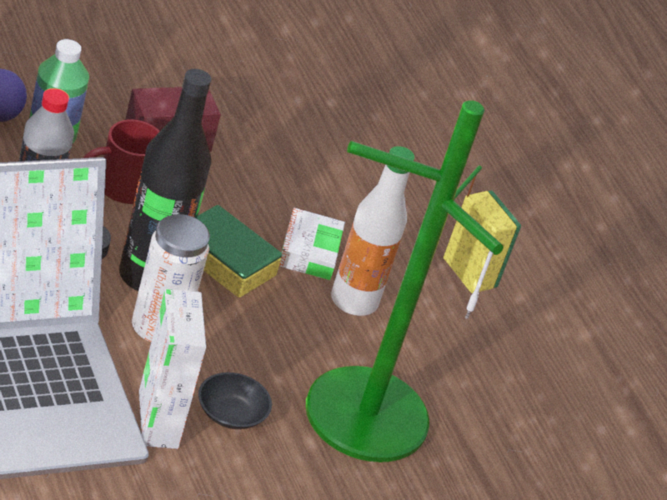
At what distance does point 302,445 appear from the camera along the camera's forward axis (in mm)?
2598

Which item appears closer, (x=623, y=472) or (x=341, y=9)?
(x=623, y=472)

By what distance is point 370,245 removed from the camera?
8.896 ft

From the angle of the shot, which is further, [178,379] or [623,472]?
[623,472]

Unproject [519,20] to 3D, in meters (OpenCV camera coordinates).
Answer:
(0.270, -0.334, 3.345)

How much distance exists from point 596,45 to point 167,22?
2.110ft

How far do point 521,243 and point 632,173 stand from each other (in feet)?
0.836

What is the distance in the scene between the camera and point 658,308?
9.602 ft

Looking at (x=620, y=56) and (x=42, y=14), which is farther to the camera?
(x=620, y=56)

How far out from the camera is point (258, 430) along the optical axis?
102.36 inches

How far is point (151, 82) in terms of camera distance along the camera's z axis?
303.1cm

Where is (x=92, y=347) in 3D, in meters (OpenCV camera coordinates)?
(-0.274, 0.111, 2.620)

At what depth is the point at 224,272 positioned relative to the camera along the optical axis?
108.36 inches

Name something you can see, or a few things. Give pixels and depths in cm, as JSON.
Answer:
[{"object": "sponge", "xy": [473, 252], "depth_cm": 256.6}, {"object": "mug", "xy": [124, 157], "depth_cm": 279.3}]

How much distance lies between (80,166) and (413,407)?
0.475 meters

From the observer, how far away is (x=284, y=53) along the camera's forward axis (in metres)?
3.149

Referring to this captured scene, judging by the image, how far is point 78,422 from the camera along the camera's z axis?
2528 mm

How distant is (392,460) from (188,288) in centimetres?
30.2
